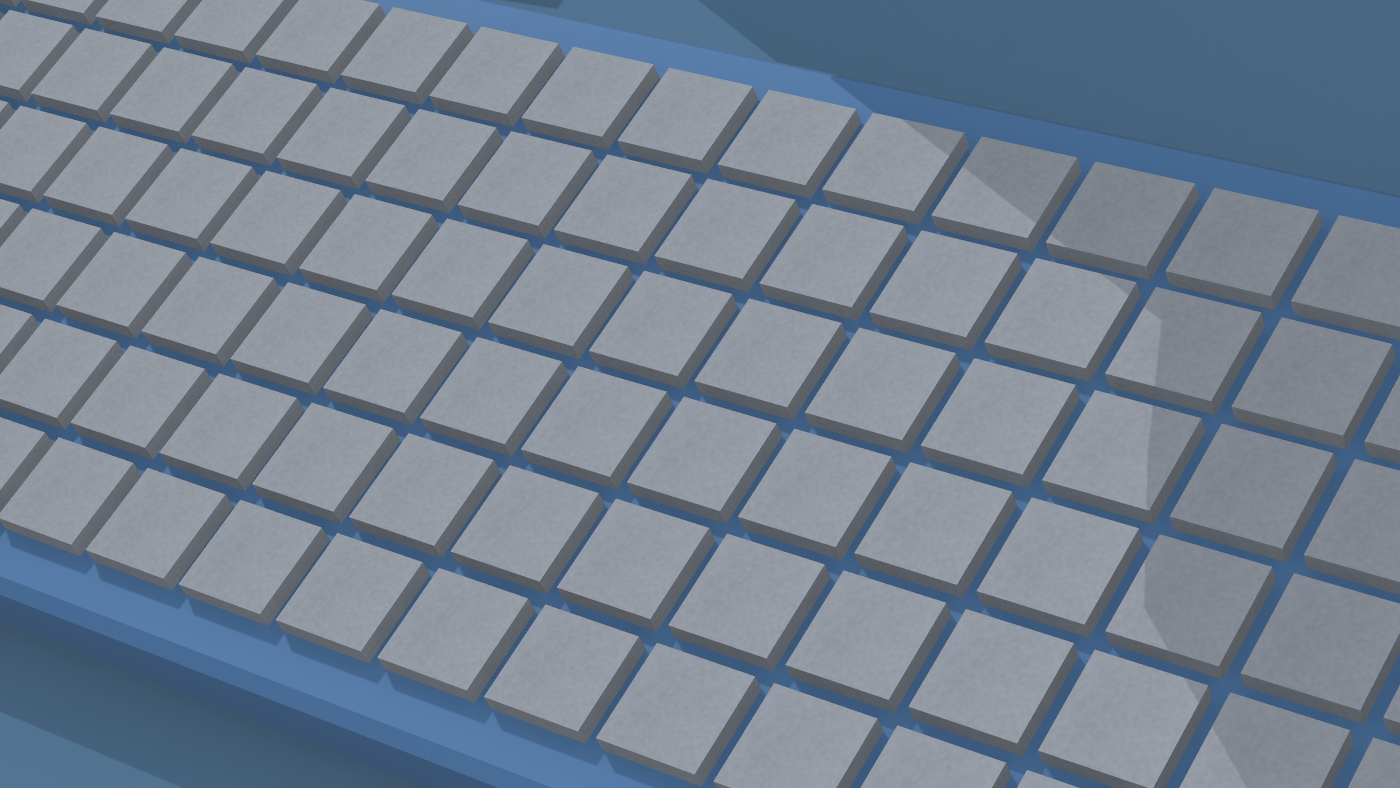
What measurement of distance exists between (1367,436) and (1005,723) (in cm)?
6.1

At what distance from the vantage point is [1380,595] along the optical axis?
386 millimetres

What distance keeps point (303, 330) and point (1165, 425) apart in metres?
0.138

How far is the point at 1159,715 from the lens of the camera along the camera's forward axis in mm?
382

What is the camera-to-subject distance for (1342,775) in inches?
14.65

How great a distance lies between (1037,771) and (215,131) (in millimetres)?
195

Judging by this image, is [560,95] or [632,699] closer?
[632,699]

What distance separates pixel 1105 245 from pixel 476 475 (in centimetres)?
9.5

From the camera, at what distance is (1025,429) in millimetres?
417

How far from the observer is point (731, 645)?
409 millimetres

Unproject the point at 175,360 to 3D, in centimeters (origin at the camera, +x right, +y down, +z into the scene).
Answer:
(-8.1, -0.5, 47.6)

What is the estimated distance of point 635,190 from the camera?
46.9 cm

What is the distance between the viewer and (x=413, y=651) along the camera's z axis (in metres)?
0.425

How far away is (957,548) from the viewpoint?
0.407m

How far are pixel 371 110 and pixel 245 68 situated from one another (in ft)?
0.097

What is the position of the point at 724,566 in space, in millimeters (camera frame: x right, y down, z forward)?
(3, 23, 417)

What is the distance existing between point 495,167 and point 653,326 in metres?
0.048

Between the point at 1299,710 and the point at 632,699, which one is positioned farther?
the point at 632,699

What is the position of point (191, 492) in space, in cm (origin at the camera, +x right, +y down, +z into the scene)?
(-7.6, 1.5, 45.7)

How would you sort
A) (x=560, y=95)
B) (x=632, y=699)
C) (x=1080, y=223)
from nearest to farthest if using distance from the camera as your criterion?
1. (x=632, y=699)
2. (x=1080, y=223)
3. (x=560, y=95)

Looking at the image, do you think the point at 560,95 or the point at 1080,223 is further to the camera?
the point at 560,95

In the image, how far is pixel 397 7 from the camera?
0.519 meters

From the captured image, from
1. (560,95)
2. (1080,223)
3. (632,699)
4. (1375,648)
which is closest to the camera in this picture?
(1375,648)
